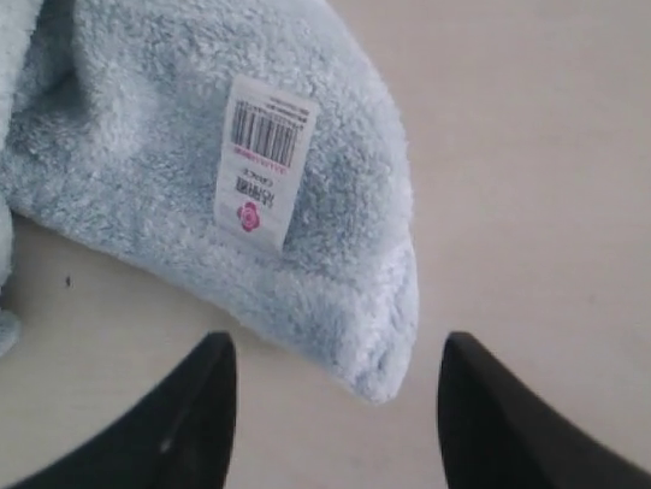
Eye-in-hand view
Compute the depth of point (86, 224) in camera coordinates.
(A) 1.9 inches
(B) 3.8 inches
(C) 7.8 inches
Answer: C
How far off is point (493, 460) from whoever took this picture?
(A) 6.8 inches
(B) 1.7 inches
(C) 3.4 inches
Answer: C
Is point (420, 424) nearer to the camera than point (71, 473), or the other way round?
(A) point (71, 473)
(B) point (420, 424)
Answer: A
